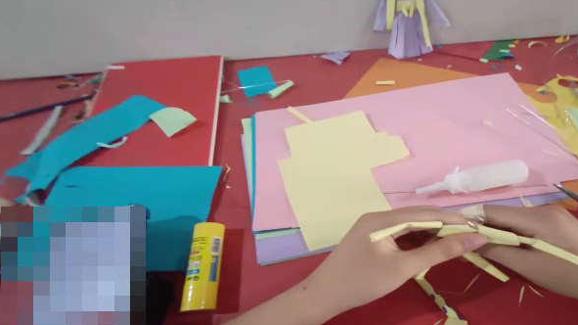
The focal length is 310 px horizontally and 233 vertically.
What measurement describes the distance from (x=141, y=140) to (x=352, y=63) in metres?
0.29

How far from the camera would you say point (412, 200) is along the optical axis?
27.3cm

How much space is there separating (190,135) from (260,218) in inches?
6.78

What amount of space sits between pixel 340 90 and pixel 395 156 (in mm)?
156

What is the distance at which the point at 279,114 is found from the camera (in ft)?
1.34

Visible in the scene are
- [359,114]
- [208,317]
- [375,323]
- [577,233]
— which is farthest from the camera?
[359,114]

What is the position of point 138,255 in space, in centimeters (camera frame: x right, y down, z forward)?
(-12.5, 10.8, 29.4)

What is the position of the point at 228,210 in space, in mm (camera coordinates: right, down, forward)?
(-59, 66, 333)

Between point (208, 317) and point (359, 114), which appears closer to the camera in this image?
point (208, 317)

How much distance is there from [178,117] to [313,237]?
268mm

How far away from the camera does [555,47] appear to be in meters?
0.38

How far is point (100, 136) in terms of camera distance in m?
0.44

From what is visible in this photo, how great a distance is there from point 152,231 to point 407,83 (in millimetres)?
358

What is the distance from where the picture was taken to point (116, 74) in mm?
530

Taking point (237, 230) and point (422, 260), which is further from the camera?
point (237, 230)

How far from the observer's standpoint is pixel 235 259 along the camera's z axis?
289 mm

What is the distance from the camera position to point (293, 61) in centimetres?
49.3

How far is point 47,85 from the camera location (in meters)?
0.59

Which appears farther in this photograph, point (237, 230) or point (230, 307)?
point (237, 230)

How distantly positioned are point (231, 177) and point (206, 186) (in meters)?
0.03

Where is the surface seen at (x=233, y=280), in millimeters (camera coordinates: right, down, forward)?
(-49, 139, 275)

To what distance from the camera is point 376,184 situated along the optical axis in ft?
0.97

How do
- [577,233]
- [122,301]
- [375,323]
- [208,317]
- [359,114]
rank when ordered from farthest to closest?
[359,114]
[122,301]
[208,317]
[375,323]
[577,233]
